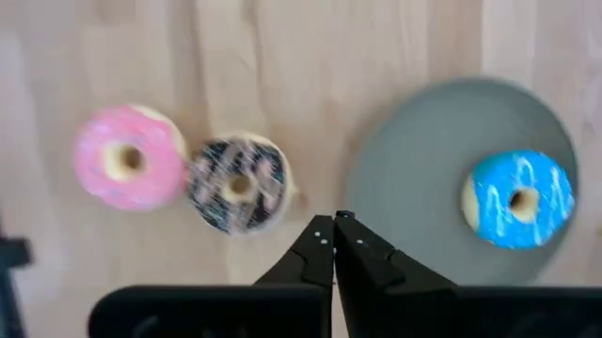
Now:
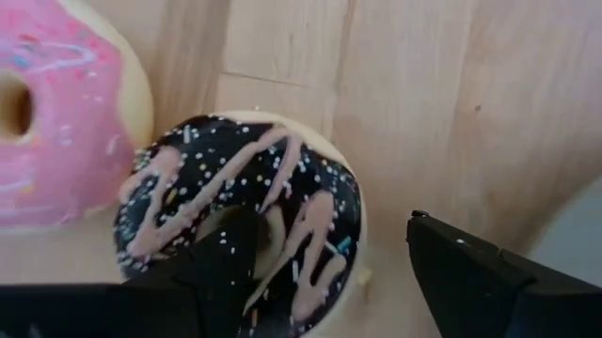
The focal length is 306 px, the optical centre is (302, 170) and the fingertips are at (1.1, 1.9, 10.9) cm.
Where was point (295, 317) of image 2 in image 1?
[267, 209]
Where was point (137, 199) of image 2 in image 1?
[193, 179]
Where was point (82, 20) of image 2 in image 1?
[151, 117]
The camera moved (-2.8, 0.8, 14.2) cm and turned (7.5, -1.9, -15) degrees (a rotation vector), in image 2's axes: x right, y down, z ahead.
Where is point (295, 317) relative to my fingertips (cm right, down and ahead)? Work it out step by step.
Same point in image 1: (267, 209)
Lens distortion: small
Corrected for the turn = (267, 209) rotated by (-7.5, 1.9, 15) degrees = (262, 241)
Disparity in y = 241 - 317 = -76 px
Pixels from centre = 241 - 170 = 71 px
Depth = (focal length × move down - pixels from centre × move ahead) / disparity = (306 × 0.8 - 71 × 14.2) / (-76) = (244.8 - 1008.2) / (-76) = -763.4 / (-76) = 10.0 cm
Right of the camera = (x - centre x) × depth / focal length = (295 - 302) × 10.0 / 306 = -0.2 cm
Down from the camera = (y - centre y) × depth / focal length = (317 - 170) × 10.0 / 306 = 4.8 cm
Offset = (right, down, depth) - fingertips = (-0.2, 4.8, 10.0) - (1.1, 1.9, 10.9) = (-1.3, 2.9, -0.9) cm
Is that point where the fingertips would close? no
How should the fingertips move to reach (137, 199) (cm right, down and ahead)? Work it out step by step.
Same point in image 1: (193, 179)
Lens distortion: small
Corrected for the turn = (193, 179) rotated by (-7.5, 1.9, 15) degrees = (200, 191)
Disparity in x = 200 - 137 = 63 px
Pixels from centre = 200 - 302 = -102 px
Depth = (focal length × move right - pixels from centre × move ahead) / disparity = (306 × (-2.8) - (-102) × 14.2) / 63 = (-856.8 - (-1448.4)) / 63 = 591.6 / 63 = 9.4 cm
Right of the camera = (x - centre x) × depth / focal length = (137 - 302) × 9.4 / 306 = -5.1 cm
Down from the camera = (y - centre y) × depth / focal length = (199 - 170) × 9.4 / 306 = 0.9 cm
Offset = (right, down, depth) - fingertips = (-5.1, 0.9, 9.4) - (1.1, 1.9, 10.9) = (-6.2, -1.0, -1.5) cm
Is that point where the fingertips would close? no
